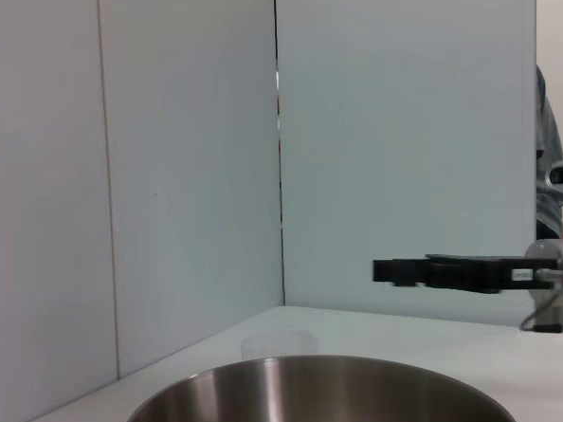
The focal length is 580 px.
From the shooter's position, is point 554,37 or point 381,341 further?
point 554,37

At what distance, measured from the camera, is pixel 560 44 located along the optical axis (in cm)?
228.2

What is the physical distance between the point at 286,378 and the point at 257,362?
0.03 metres

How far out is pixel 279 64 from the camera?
1.02m

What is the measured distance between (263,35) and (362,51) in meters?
0.17

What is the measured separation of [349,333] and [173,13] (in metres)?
0.50

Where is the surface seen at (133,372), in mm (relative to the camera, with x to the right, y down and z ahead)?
(-176, 192, 685)

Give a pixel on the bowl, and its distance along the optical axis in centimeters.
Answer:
[322, 406], 42.5 centimeters

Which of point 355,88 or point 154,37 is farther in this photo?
point 355,88

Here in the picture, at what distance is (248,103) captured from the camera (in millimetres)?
934

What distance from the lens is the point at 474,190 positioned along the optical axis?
873 millimetres

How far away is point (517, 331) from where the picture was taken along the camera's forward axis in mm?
806

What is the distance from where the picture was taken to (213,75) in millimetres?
844

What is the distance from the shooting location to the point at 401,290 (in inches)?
36.82

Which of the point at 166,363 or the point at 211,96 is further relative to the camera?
the point at 211,96

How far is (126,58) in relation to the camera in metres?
0.68

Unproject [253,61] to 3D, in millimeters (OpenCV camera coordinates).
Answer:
(-46, -245, 947)

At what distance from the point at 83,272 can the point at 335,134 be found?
50.8cm
